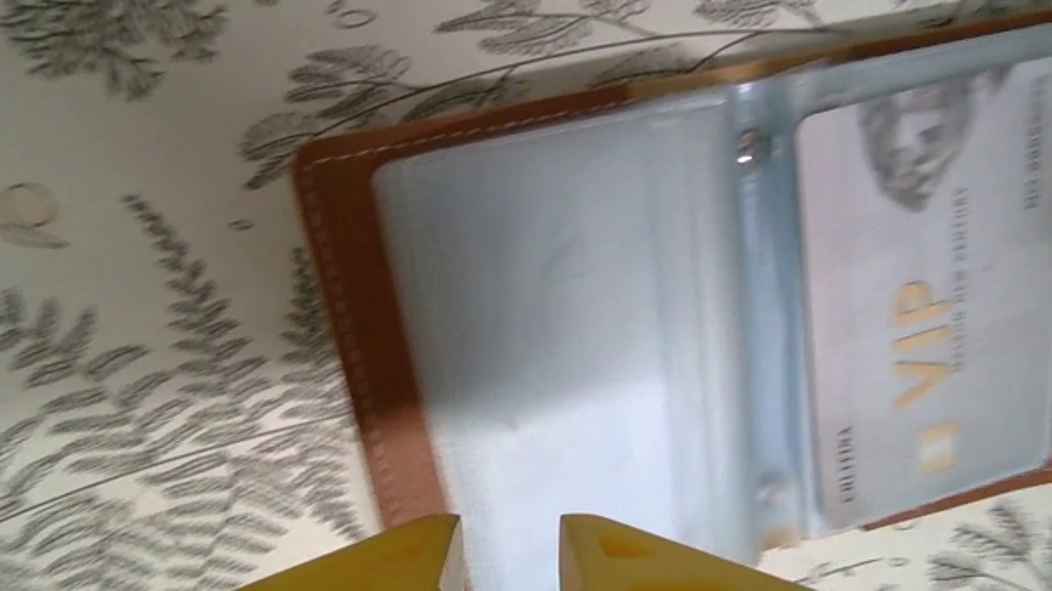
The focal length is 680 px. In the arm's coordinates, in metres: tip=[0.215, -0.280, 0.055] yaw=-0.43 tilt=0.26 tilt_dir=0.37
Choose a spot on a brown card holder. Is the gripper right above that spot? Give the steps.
Brown card holder: at (332, 173)
Where the gripper would land: (476, 433)
Gap right in the image ≈ -0.022 m
Gap up in the image ≈ 0.048 m
Image right, in the arm's axes = (cos(yaw), sin(yaw)) = (cos(-0.43), sin(-0.43)) = (0.909, -0.417)
Image up, in the arm's axes = (-sin(yaw), cos(yaw)) = (0.417, 0.909)
Move = gap right × image right + gap up × image up = -0.022 × (0.909, -0.417) + 0.048 × (0.417, 0.909) = (0.000, 0.053) m
Goal = tip + move = (0.215, -0.280) + (0.000, 0.053) = (0.215, -0.227) m
Distance to move = √(0.000² + 0.053²) = 0.053 m
Lined up (within 0.02 m)? 0.053 ≥ 0.02, so no
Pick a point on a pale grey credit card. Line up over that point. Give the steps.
Pale grey credit card: at (925, 185)
Where the gripper would land: (476, 433)
Gap right in the image ≈ 0.084 m
Gap up in the image ≈ 0.043 m
Image right, in the arm's axes = (cos(yaw), sin(yaw)) = (cos(-0.43), sin(-0.43)) = (0.909, -0.417)
Image up, in the arm's axes = (-sin(yaw), cos(yaw)) = (0.417, 0.909)
Move = gap right × image right + gap up × image up = 0.084 × (0.909, -0.417) + 0.043 × (0.417, 0.909) = (0.094, 0.004) m
Goal = tip + move = (0.215, -0.280) + (0.094, 0.004) = (0.309, -0.276) m
Distance to move = √(0.094² + 0.004²) = 0.094 m
Lined up before moving (within 0.02 m)? 0.094 ≥ 0.02, so no
